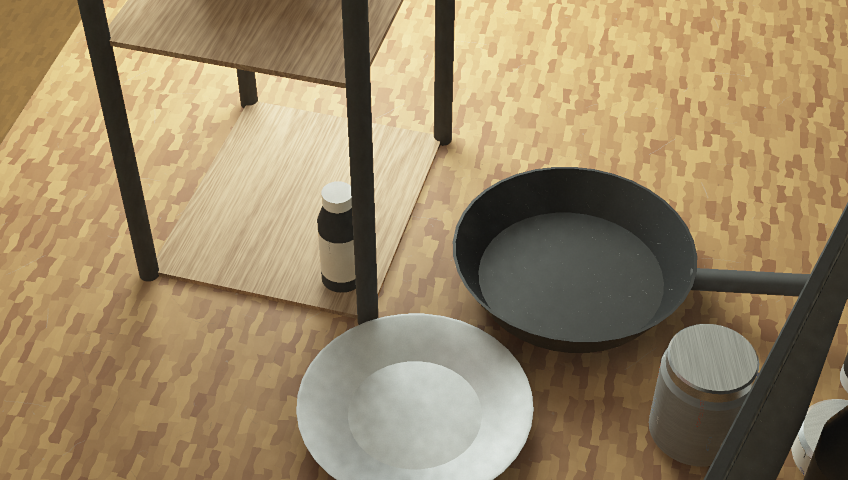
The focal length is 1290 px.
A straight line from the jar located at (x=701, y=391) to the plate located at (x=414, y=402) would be 1 ft long.
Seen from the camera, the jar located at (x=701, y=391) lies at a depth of 4 ft.
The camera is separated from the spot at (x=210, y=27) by 4 ft.
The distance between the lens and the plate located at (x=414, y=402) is 4 ft.
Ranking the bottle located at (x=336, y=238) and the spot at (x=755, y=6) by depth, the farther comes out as the spot at (x=755, y=6).
